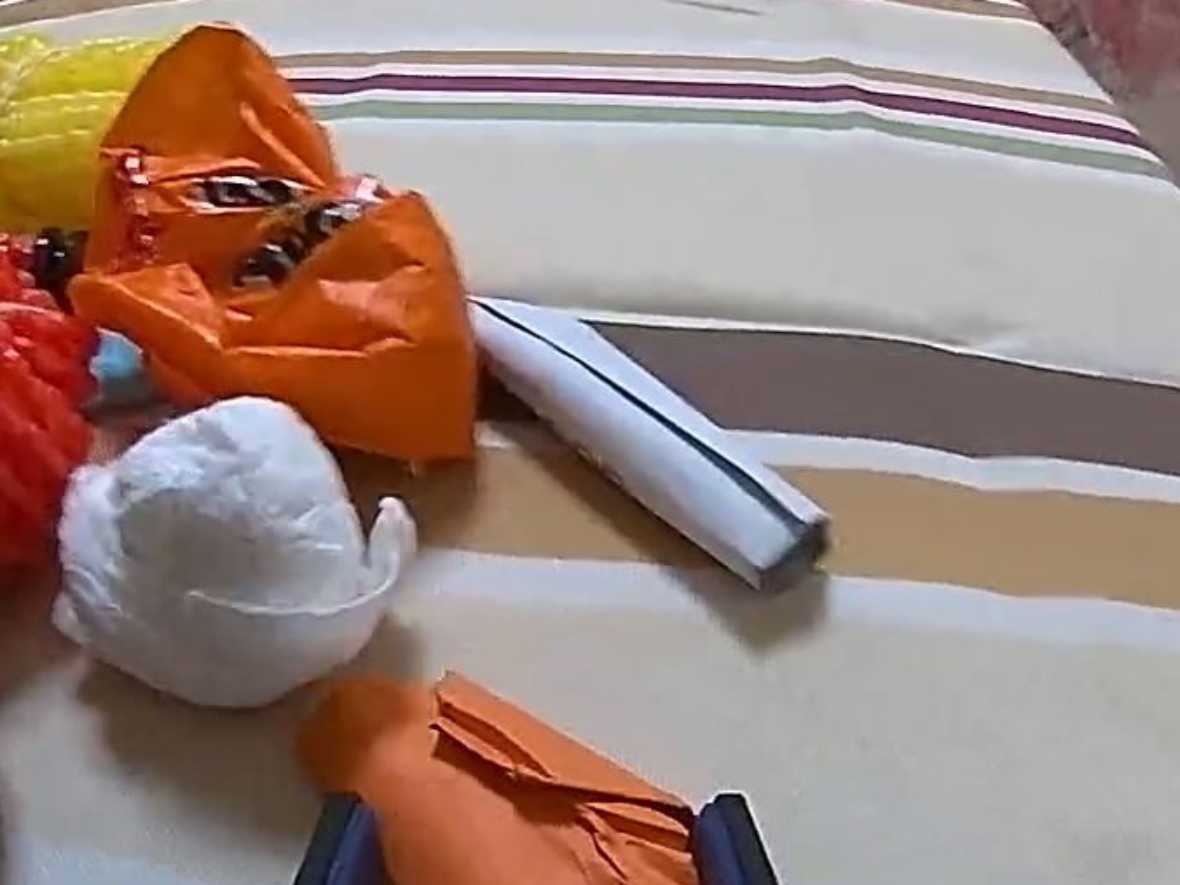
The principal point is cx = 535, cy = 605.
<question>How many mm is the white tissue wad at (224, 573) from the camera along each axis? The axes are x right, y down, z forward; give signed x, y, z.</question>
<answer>(-37, 1, 121)</answer>
